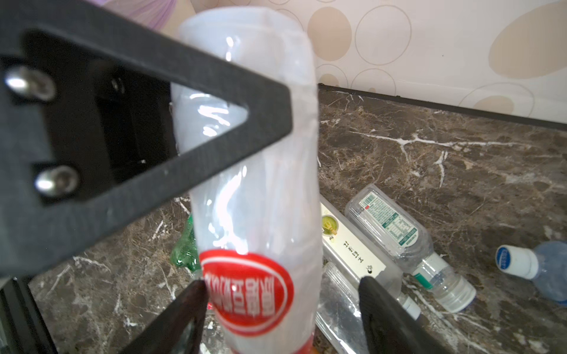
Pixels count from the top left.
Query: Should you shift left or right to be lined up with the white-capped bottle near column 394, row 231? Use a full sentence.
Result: With the gripper as reference, the white-capped bottle near column 394, row 231 sits to the right.
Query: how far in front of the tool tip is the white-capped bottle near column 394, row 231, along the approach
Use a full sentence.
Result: Projected onto the approach axis, the distance from the fingertips to the white-capped bottle near column 394, row 231 comes to 13.4 cm.
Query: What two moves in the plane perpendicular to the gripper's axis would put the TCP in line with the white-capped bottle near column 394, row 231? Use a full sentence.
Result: Aligning the claw with the white-capped bottle near column 394, row 231 in the gripper's own frame takes 14.6 cm right and 8.8 cm down.
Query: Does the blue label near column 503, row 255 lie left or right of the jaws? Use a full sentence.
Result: Compared with the jaws, the blue label near column 503, row 255 is off to the right.
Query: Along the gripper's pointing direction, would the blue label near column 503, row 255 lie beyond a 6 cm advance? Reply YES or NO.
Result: YES
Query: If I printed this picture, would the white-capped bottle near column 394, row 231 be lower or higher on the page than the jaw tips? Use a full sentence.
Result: The white-capped bottle near column 394, row 231 is higher in the picture.
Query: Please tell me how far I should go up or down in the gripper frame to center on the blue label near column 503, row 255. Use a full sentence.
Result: The up/down offset of the blue label near column 503, row 255 from the tool axis, in the gripper's own frame, is 9.9 cm down.
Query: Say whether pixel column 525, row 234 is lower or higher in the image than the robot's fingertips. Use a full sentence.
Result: Pixel column 525, row 234 is higher in the image.
